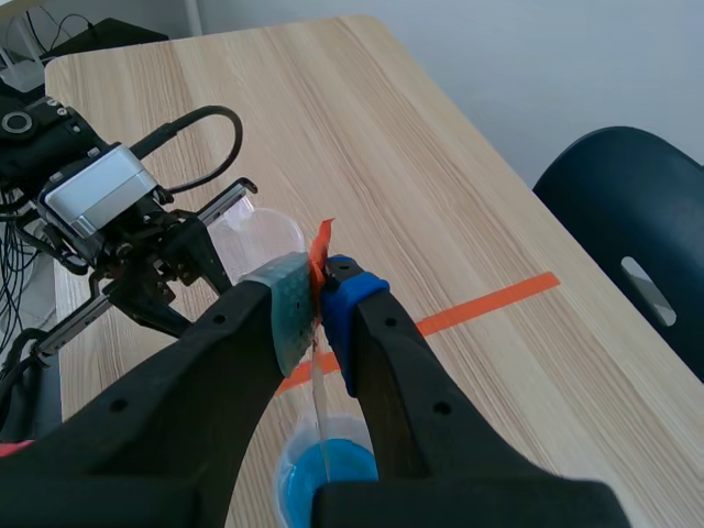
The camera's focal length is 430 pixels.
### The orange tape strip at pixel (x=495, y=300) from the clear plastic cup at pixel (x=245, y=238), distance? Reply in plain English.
Close to 0.288 m.

